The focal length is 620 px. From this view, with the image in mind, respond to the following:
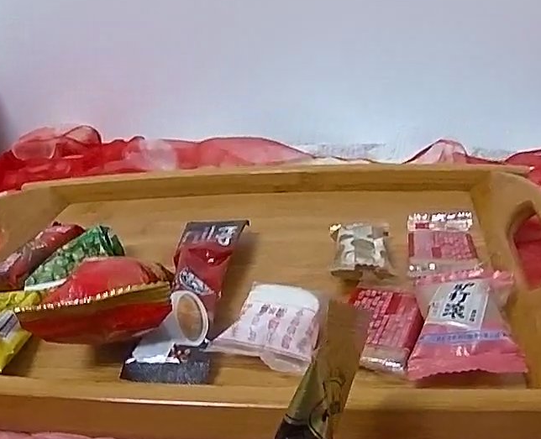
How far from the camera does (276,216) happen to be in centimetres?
41.1

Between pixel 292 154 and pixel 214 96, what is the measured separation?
0.174 m

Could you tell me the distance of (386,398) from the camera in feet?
0.684

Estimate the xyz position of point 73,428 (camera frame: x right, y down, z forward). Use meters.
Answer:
(-0.081, 0.083, 0.235)

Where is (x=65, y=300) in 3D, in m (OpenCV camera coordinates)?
(-0.084, 0.032, 0.246)

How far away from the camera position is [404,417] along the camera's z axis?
205 millimetres

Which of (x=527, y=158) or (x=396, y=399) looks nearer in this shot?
(x=396, y=399)

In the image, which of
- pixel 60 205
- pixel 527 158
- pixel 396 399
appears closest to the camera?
pixel 396 399

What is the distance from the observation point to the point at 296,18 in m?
0.648

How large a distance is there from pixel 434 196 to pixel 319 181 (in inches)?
3.20

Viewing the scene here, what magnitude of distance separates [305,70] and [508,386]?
49.5 centimetres

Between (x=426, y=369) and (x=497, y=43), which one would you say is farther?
(x=497, y=43)

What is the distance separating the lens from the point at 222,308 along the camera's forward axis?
0.310 m

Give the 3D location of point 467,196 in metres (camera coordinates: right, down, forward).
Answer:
(0.135, -0.018, 0.419)

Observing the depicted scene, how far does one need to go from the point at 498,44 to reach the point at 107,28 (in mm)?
430

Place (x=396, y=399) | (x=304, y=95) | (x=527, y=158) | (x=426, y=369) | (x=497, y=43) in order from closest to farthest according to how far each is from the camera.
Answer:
(x=396, y=399) → (x=426, y=369) → (x=527, y=158) → (x=497, y=43) → (x=304, y=95)

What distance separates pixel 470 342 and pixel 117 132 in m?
0.595

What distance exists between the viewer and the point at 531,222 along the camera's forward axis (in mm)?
347

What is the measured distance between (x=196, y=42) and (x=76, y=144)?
0.629 ft

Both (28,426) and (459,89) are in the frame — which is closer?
(28,426)

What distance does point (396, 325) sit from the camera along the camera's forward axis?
0.270 m

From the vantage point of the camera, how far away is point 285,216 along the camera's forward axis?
41.0 cm

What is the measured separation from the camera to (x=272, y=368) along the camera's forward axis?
24.6cm
